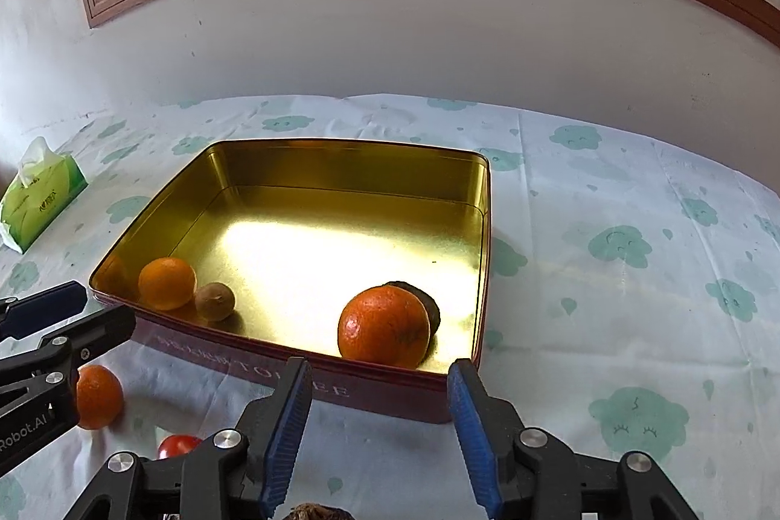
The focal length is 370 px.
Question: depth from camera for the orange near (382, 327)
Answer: Around 14.8 centimeters.

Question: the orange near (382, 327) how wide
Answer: Around 3.8 centimeters.

